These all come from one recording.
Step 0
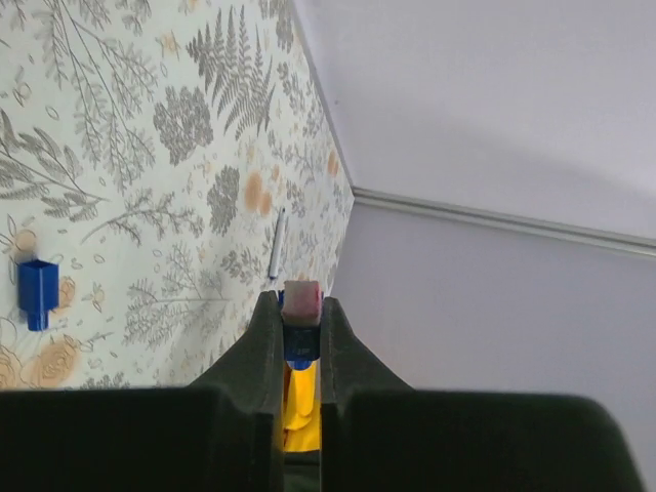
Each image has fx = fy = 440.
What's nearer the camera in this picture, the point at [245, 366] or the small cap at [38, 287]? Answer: The point at [245, 366]
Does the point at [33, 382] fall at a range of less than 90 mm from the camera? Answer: No
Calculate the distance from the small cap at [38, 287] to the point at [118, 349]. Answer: Around 97 mm
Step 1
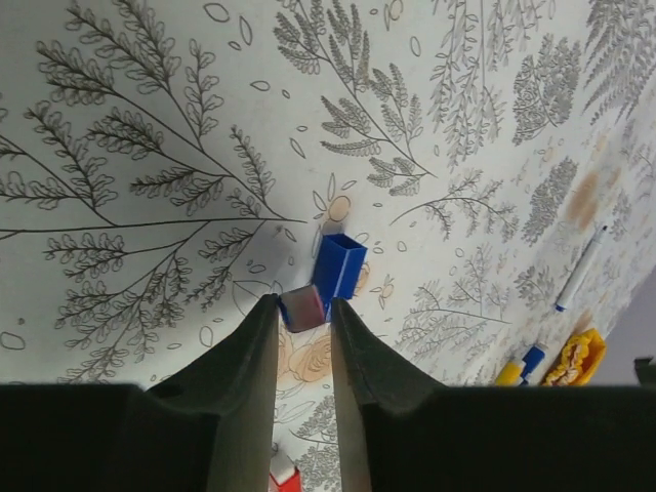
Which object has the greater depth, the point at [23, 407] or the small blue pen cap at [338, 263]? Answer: The small blue pen cap at [338, 263]
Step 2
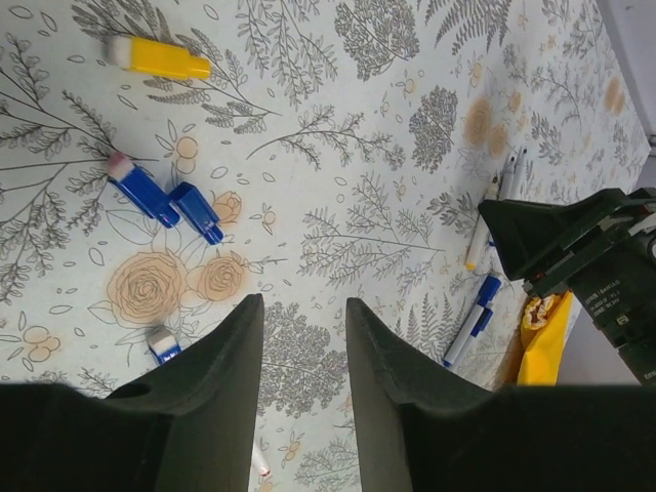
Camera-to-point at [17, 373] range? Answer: Around 186 mm
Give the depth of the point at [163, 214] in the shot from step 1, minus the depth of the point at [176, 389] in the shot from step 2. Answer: 45 mm
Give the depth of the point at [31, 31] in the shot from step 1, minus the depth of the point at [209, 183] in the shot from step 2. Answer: -139 mm
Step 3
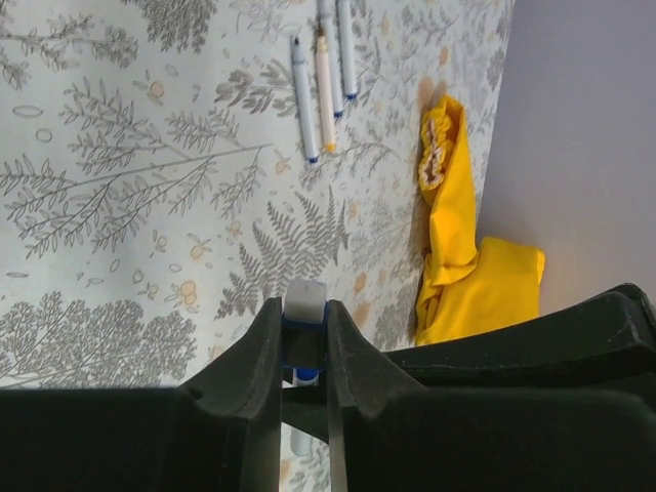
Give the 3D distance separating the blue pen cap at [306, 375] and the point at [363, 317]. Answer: Around 327 mm
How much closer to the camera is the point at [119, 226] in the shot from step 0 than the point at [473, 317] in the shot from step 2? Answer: 195 mm
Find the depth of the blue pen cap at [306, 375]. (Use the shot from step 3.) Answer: Around 148 mm
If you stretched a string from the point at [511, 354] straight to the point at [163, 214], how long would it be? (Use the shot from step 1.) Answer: Around 370 mm
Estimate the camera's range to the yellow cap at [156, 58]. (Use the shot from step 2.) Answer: Around 176 mm
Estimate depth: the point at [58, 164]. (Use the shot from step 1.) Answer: Around 95 mm
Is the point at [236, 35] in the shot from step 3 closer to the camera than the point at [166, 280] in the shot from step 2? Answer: No
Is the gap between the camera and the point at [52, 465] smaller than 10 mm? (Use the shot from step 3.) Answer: No
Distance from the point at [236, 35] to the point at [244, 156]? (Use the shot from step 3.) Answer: Around 72 mm
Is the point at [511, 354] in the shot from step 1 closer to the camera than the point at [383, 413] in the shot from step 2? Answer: No
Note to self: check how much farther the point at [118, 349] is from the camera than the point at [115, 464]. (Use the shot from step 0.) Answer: Around 253 mm
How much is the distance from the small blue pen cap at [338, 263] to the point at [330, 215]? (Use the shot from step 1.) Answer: Around 18 mm
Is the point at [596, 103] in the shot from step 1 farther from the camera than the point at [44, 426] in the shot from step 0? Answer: Yes
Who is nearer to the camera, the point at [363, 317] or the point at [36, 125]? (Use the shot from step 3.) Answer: The point at [36, 125]
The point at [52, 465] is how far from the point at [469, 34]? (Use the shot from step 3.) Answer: Around 598 mm
